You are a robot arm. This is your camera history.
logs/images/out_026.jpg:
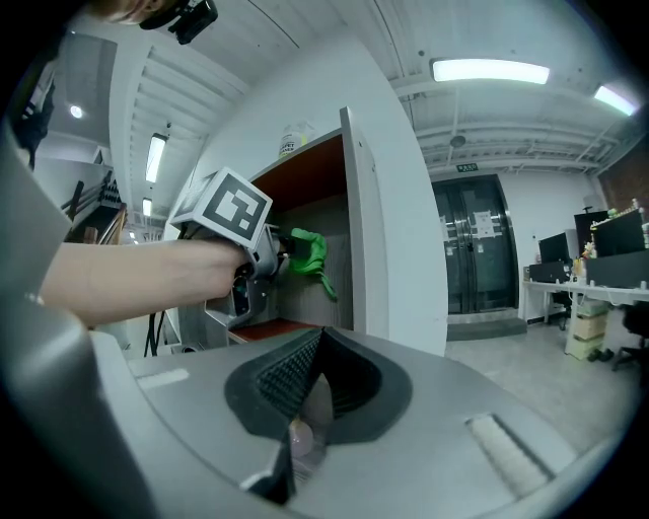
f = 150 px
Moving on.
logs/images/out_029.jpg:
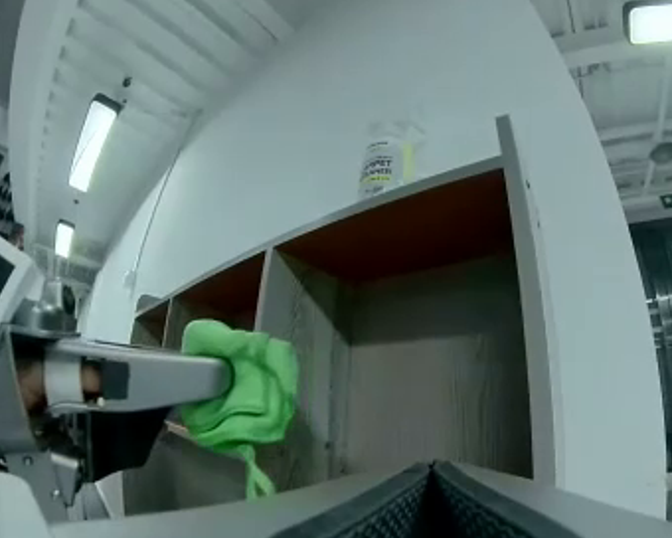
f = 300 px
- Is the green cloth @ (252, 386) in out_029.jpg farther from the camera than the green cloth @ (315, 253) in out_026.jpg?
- No.
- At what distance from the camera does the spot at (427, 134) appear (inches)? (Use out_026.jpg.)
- Approx. 57.5 inches.
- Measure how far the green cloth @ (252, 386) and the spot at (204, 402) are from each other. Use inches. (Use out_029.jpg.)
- Approx. 1.3 inches.
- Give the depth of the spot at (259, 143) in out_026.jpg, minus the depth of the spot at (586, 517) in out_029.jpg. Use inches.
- 18.8 inches.
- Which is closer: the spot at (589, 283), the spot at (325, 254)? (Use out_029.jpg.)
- The spot at (589, 283).
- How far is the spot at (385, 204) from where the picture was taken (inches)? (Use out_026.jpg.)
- Approx. 9.8 inches.
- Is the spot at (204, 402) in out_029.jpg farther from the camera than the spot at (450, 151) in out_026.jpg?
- No.
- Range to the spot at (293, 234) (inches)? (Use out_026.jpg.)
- Approx. 10.7 inches.
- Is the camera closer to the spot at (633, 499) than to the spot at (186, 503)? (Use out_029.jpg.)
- Yes.
